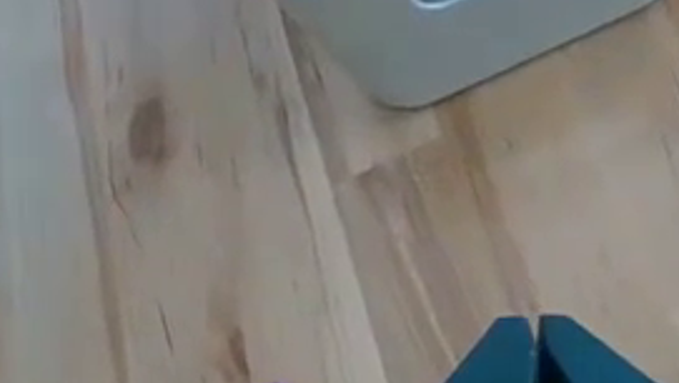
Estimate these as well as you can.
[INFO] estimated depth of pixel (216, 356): 28 centimetres
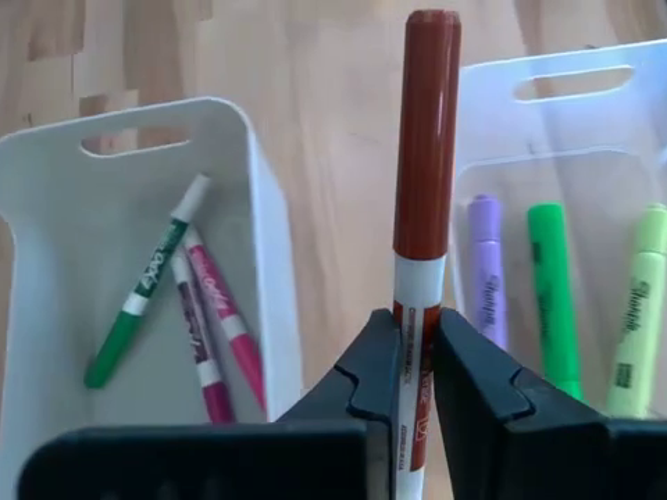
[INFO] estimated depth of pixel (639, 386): 20 centimetres
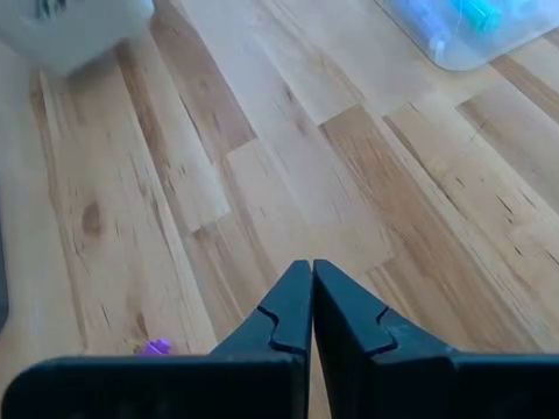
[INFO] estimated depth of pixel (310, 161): 28 centimetres
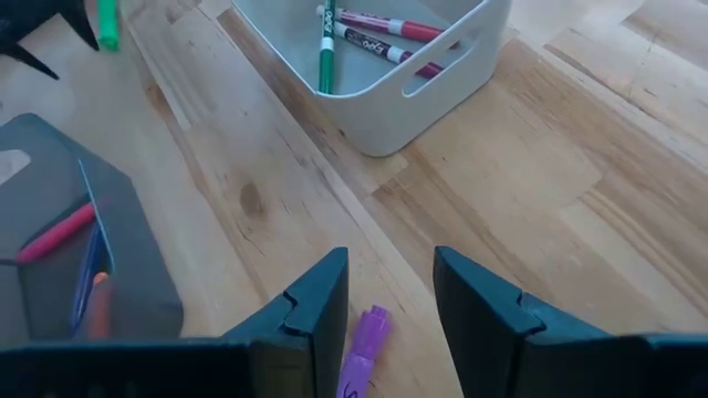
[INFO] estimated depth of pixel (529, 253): 21 centimetres
